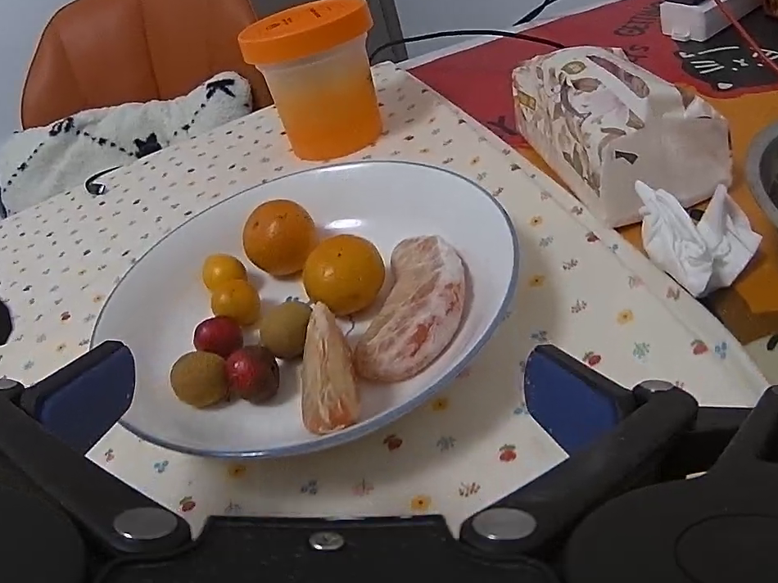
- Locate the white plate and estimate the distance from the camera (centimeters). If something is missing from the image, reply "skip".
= (473, 201), 29.3cm
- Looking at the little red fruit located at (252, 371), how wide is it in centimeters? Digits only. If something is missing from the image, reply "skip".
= 2.2
